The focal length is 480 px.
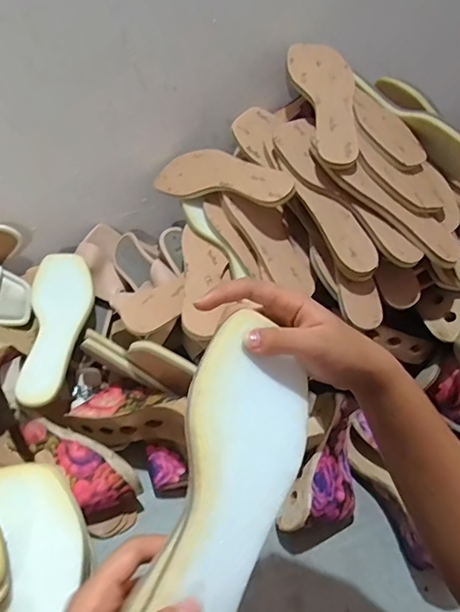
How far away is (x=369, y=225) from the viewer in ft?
1.929

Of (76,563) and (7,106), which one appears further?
(7,106)

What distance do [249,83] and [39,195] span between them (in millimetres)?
363

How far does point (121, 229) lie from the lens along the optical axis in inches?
31.75

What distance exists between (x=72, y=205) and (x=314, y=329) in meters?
0.550

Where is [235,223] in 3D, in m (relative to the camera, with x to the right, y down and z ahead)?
(0.008, -0.112, 0.648)

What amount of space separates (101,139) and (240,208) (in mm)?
240

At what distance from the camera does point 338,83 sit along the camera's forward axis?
665 millimetres

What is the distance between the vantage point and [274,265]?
1.987 feet

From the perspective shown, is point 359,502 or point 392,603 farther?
point 359,502

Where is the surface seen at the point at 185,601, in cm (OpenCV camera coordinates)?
(-2.4, 15.6, 25.4)

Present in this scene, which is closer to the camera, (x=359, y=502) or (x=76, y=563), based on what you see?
(x=76, y=563)

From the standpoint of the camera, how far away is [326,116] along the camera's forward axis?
24.37 inches

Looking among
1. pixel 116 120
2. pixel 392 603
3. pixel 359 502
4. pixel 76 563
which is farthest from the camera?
pixel 116 120

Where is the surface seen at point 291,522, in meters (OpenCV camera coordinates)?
(0.069, 0.241, 0.533)

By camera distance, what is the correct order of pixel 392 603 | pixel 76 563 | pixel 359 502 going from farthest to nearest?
pixel 359 502 > pixel 392 603 > pixel 76 563

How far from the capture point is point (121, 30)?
0.610 m

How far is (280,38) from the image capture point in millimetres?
715

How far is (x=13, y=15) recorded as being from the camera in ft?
1.815

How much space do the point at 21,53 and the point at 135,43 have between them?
5.57 inches

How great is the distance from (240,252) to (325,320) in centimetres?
31.8

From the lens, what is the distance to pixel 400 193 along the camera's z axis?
584 millimetres

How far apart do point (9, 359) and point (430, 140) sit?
625 millimetres
